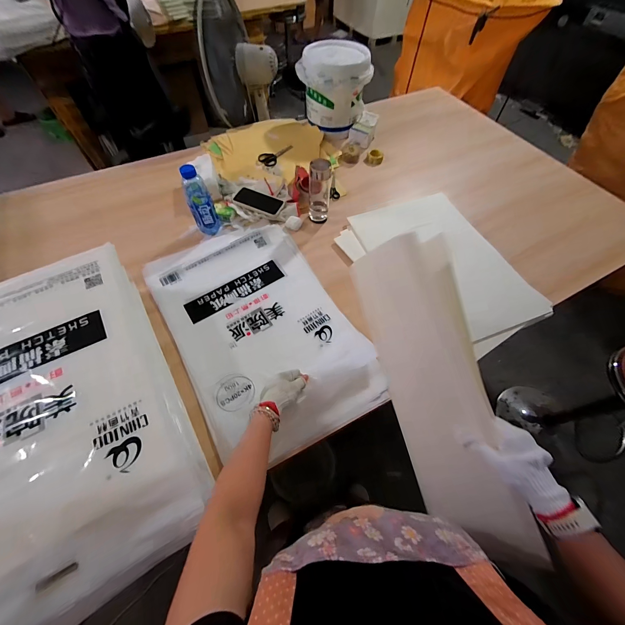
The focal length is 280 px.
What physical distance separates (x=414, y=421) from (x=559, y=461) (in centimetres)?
159.3

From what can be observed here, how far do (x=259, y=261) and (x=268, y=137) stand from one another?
1.974ft

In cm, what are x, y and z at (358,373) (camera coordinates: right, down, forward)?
(10.7, 14.3, 65.5)

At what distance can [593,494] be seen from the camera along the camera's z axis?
55.74 inches

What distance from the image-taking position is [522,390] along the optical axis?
136.2 centimetres

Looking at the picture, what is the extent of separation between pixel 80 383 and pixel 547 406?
1.733 m

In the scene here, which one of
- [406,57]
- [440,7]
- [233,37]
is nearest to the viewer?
[233,37]

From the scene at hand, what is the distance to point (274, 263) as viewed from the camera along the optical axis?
0.826 m

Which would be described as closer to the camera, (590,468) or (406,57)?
(590,468)

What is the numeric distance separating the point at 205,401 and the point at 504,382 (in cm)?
145.7

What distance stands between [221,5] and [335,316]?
3.888 feet

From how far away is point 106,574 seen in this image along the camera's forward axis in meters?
0.391

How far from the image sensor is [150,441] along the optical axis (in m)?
0.437

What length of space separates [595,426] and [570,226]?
0.786 metres

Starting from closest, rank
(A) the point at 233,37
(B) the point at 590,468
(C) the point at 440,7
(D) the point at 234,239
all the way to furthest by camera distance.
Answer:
(D) the point at 234,239 → (A) the point at 233,37 → (B) the point at 590,468 → (C) the point at 440,7

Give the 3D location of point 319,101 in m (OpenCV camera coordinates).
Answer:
(0.026, -0.794, 1.057)

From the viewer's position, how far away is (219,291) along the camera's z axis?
77.4 cm

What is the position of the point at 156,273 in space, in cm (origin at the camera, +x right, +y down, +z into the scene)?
(-43.7, -11.0, 78.8)

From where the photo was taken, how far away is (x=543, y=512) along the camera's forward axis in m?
0.354

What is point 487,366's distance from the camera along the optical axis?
146.0 cm

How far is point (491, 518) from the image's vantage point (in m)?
0.430

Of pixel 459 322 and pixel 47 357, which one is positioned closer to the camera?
pixel 459 322

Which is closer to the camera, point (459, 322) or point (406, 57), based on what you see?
point (459, 322)
